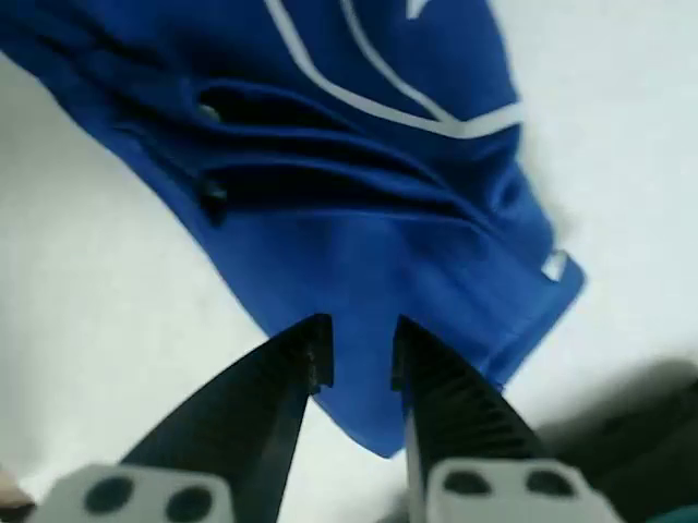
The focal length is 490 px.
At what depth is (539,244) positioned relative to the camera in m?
0.16

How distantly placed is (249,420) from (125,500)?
27 millimetres

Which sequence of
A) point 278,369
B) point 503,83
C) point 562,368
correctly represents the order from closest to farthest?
point 278,369 → point 503,83 → point 562,368

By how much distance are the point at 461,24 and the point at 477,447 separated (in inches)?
4.39

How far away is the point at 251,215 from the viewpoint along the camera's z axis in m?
0.16

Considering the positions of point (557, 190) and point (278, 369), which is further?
point (557, 190)

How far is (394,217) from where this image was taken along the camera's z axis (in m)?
0.16

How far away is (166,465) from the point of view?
0.262 feet

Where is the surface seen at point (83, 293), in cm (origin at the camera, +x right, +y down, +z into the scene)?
(-9.8, 1.1, 17.5)

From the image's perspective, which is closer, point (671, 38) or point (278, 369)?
point (278, 369)

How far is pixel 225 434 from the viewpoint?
0.09 m

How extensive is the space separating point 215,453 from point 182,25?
0.12 meters

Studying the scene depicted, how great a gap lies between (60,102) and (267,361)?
0.10 meters

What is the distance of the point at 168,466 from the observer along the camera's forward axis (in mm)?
80

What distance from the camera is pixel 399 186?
0.15 metres

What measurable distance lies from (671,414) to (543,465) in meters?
0.14

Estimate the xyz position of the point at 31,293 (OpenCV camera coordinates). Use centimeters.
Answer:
(-11.6, 1.1, 17.4)

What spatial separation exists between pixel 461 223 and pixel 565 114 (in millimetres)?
48

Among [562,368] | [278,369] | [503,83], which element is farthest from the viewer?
[562,368]

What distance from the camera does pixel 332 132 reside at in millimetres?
149

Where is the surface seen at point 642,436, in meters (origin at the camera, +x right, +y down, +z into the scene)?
(0.108, 0.067, 0.188)

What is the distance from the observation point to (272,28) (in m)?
0.14

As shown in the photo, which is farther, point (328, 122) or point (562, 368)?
point (562, 368)
